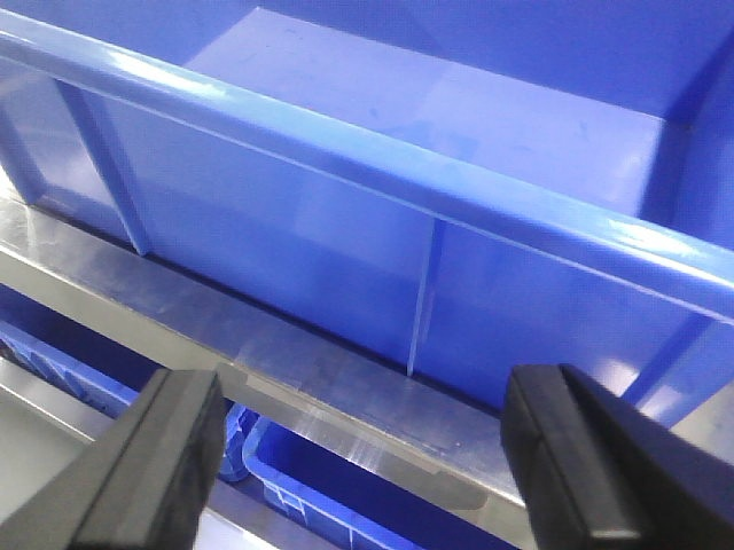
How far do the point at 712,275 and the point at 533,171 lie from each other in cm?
28.4

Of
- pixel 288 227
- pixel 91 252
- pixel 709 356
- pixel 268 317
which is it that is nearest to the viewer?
pixel 709 356

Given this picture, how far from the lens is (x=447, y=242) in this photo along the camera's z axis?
230 mm

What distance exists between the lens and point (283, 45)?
54.9cm

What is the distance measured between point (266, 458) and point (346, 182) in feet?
1.643

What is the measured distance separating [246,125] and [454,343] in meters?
0.141

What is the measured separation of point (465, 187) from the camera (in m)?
0.195

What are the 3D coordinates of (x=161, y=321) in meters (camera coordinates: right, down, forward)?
(-0.121, 0.038, 0.335)

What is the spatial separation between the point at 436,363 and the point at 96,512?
9.22 inches

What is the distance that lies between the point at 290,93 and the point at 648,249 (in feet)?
1.269

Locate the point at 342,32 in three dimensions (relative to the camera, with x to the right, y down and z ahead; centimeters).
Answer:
(-2.5, -22.4, 56.6)

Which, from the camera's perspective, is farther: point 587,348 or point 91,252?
point 91,252

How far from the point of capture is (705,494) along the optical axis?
0.229ft

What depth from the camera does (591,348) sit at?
235mm

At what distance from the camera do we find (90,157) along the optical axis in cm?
32.5

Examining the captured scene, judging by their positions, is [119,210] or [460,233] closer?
[460,233]

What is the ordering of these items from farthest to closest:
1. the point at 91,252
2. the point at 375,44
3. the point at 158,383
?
the point at 375,44
the point at 91,252
the point at 158,383

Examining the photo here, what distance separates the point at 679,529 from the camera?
0.071 meters

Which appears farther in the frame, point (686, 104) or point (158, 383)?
point (686, 104)

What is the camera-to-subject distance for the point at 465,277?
0.241 m

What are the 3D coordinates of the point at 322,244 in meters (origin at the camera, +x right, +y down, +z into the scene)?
(-0.021, -0.006, 0.275)

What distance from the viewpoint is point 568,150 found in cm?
46.0

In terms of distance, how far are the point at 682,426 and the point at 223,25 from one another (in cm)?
50.5
